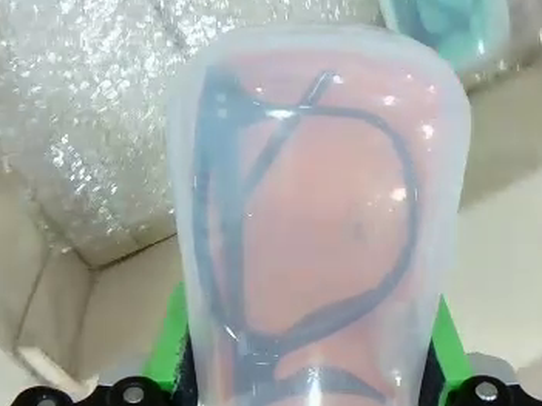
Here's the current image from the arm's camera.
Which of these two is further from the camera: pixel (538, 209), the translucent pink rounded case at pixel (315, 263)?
Pixel (538, 209)
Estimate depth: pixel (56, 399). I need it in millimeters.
101 mm
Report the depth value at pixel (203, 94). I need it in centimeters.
11.0 cm
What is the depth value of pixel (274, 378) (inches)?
4.9 in
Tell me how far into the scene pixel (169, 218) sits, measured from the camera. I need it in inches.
12.9 in
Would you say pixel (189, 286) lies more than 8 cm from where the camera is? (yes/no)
Yes
